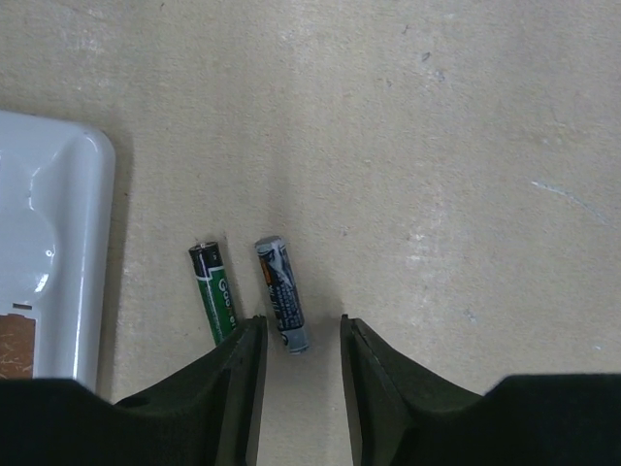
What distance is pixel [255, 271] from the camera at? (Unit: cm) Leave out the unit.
15.1
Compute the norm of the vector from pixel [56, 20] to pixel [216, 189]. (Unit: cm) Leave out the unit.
7.1
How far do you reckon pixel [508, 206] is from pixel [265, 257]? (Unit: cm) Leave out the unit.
9.3
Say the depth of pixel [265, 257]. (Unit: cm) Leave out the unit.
14.2
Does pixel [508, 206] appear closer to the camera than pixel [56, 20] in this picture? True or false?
false
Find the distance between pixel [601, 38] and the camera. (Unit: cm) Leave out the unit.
14.9
